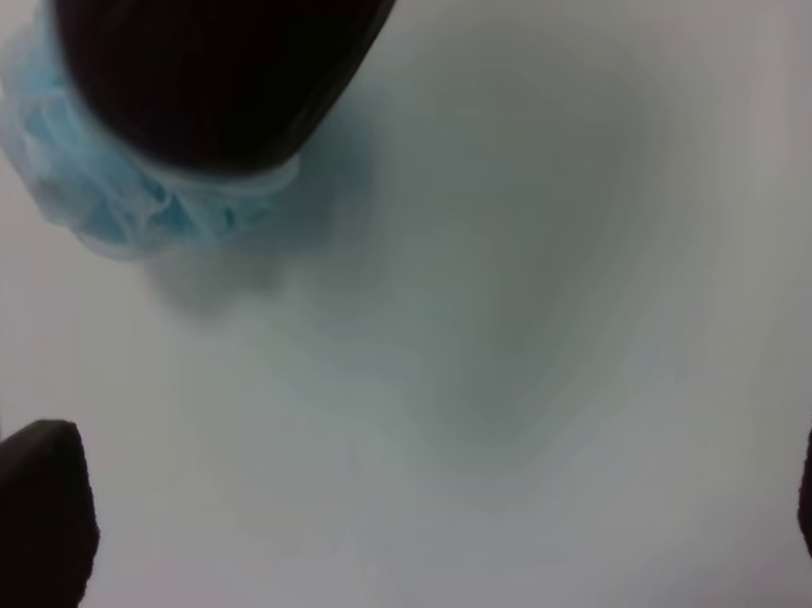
With respect to the gripper tips, the lateral displacement of the cloth at pixel (130, 209) is 117 mm left.
The depth at the cloth at pixel (130, 209) is 350 mm.
